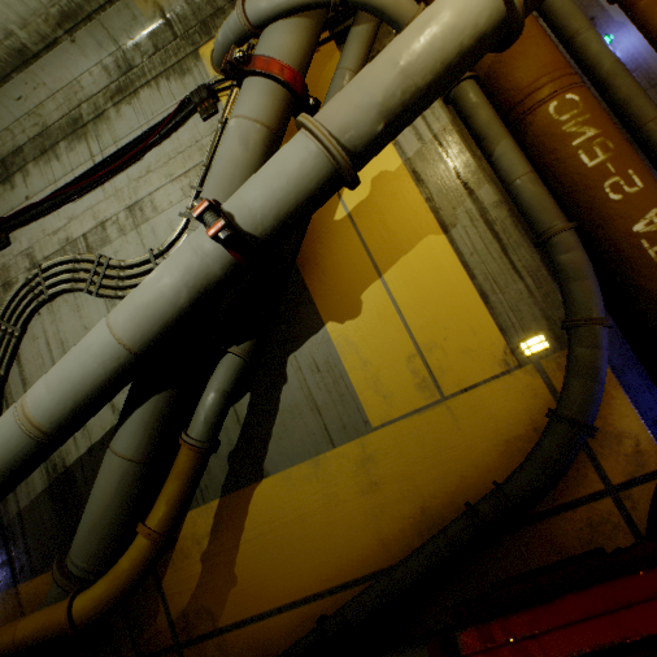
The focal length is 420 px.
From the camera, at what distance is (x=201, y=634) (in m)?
3.86

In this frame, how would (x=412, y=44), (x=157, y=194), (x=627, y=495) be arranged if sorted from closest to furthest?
(x=412, y=44)
(x=627, y=495)
(x=157, y=194)

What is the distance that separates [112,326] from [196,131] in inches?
101

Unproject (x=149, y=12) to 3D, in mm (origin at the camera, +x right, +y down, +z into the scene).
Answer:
(-2027, -3593, 4399)

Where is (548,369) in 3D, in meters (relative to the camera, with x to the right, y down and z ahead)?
(1.74, 0.31, 3.46)

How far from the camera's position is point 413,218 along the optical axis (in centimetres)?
378

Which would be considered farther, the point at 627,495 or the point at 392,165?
the point at 392,165

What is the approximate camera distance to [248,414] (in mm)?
3944

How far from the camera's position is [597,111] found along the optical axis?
11.0 feet

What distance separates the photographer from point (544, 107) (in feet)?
11.1

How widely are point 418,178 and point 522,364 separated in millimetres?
1841

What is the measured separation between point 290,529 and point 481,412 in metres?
1.94

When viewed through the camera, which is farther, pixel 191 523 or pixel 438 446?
pixel 191 523

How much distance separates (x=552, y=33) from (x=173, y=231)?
13.5 ft

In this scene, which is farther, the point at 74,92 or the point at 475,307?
the point at 74,92

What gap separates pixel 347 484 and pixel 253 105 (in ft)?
11.0

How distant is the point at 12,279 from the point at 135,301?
3.00 metres

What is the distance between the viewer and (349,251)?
387 centimetres

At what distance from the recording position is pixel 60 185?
4671 mm

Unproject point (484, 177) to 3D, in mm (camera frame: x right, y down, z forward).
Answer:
(1364, -1337, 3679)

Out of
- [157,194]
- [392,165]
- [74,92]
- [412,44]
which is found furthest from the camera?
[74,92]

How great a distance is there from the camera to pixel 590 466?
3.35 metres

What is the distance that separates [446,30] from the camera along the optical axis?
261cm
